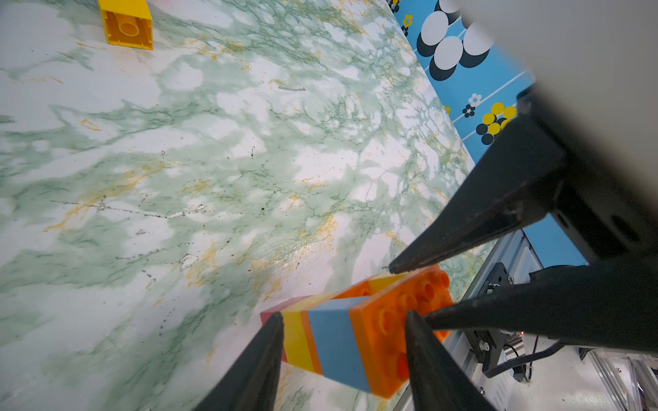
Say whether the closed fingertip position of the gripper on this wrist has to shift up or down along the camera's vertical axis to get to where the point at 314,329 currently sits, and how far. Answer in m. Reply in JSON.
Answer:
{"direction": "down", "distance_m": 0.018}

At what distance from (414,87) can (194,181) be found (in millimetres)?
525

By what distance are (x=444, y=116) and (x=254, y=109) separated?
510 mm

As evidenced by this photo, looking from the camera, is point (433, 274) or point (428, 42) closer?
point (433, 274)

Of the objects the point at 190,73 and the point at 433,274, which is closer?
the point at 433,274

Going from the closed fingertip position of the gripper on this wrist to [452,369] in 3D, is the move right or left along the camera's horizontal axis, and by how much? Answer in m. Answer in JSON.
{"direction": "right", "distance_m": 0.032}

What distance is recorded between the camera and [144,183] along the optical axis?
0.588 ft

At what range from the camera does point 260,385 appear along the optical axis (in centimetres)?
7.3

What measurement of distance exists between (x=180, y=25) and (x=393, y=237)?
0.344m

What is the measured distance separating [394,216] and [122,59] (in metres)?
0.336

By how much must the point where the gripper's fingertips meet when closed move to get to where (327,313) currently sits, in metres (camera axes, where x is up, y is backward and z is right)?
(-0.005, -0.018, -0.006)

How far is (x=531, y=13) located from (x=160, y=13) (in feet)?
1.076

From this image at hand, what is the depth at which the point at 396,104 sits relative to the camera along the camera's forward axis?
471 mm

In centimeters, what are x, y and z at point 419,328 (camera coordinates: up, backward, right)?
(-4.5, -8.2, 2.9)

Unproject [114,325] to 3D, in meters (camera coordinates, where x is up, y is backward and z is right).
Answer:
(-0.078, -0.144, -0.141)

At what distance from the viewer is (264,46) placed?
0.312m

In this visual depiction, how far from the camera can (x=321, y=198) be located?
0.273 metres

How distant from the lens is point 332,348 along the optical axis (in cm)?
11.2

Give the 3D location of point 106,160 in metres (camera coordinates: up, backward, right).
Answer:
(0.023, -0.171, -0.174)

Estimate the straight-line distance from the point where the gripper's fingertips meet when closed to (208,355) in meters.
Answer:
0.131

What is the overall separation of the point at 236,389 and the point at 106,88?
0.245 m

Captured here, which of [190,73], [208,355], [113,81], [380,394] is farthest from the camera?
[190,73]

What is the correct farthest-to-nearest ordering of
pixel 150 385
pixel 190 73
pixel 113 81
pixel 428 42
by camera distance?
pixel 428 42, pixel 190 73, pixel 113 81, pixel 150 385

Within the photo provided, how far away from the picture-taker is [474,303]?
0.085 metres

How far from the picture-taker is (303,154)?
0.282m

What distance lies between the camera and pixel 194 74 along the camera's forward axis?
23.7 cm

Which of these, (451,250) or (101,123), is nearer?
(451,250)
